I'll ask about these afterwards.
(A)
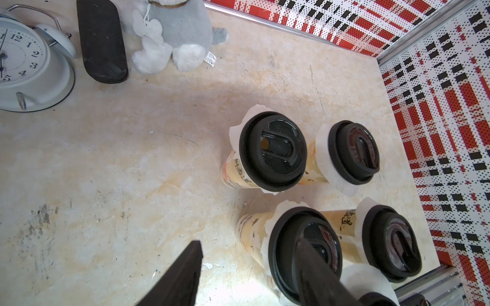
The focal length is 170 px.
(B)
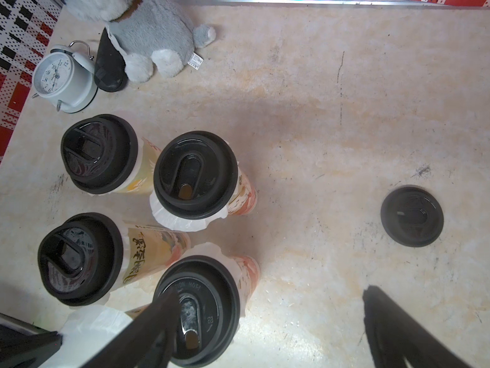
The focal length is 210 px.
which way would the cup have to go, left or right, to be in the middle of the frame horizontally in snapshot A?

Left.

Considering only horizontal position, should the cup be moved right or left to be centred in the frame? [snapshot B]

Right.

